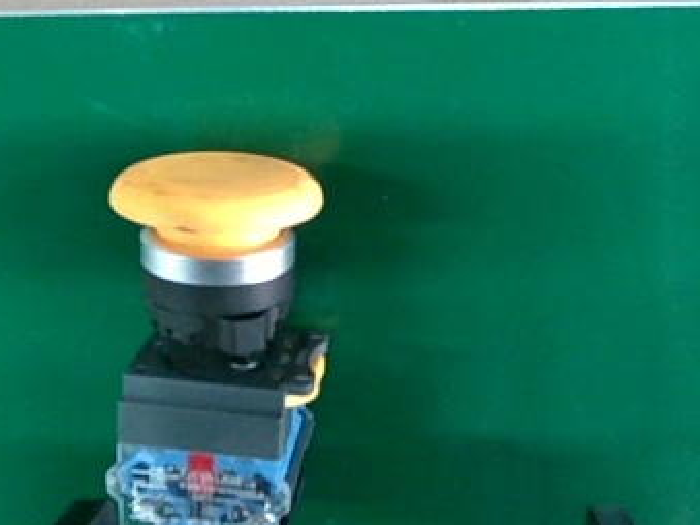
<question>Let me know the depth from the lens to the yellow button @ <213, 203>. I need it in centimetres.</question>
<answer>14.6 centimetres</answer>
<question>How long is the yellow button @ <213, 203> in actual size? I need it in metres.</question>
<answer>0.040 metres</answer>
